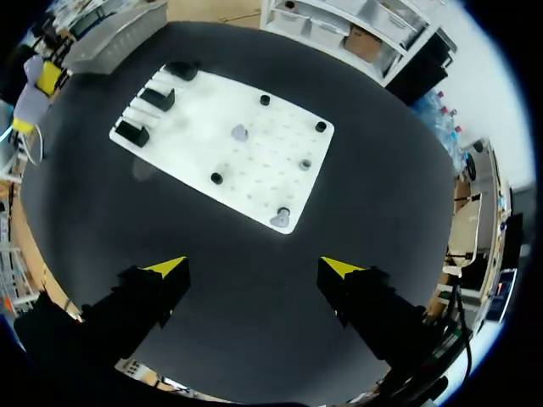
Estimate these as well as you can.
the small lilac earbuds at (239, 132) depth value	174 mm.
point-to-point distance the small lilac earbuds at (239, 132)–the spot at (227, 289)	173 mm.
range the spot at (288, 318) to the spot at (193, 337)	128 mm.
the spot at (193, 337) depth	171 mm.
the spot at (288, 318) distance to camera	185 mm.
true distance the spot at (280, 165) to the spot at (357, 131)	139 mm.
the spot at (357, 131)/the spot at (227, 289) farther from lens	The spot at (357, 131).
